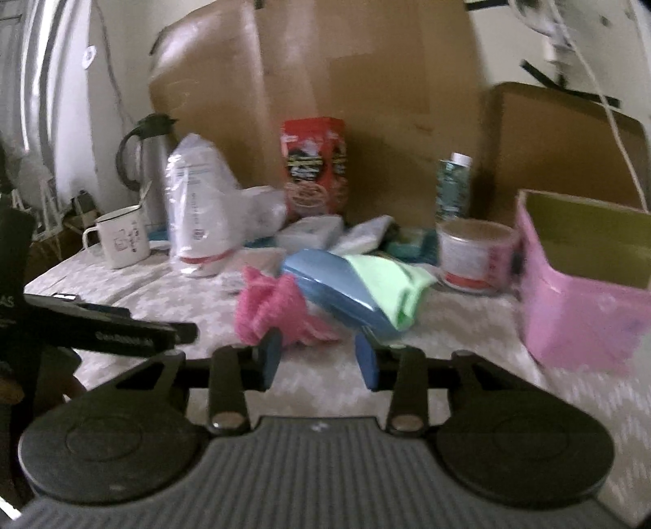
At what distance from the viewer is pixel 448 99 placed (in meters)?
0.401

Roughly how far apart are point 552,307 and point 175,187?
0.372 meters

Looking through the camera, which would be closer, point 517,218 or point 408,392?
point 408,392

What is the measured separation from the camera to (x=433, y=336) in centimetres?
21.9

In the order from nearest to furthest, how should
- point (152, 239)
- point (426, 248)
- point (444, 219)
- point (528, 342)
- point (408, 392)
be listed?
point (408, 392) → point (528, 342) → point (426, 248) → point (444, 219) → point (152, 239)

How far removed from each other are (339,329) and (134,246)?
13.85 inches

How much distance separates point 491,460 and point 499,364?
0.171m

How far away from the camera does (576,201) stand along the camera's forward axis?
1.023 ft

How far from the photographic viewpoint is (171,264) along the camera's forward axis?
362 millimetres

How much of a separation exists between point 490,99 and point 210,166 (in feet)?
1.379

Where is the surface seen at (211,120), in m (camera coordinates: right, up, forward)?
(-0.245, 0.313, 0.574)

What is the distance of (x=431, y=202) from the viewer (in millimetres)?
482

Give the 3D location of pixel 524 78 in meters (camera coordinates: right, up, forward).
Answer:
(0.323, 0.299, 0.337)

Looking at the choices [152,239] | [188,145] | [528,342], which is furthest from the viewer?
[152,239]

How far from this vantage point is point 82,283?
0.357 meters

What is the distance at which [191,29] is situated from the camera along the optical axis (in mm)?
475

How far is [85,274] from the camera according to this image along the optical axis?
0.389 metres

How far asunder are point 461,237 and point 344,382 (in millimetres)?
172

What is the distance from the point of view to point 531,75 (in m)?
0.329

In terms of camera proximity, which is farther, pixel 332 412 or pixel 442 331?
pixel 442 331

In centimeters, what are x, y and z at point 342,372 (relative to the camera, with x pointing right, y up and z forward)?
(1.3, -7.6, 20.0)

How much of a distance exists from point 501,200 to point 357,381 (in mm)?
398
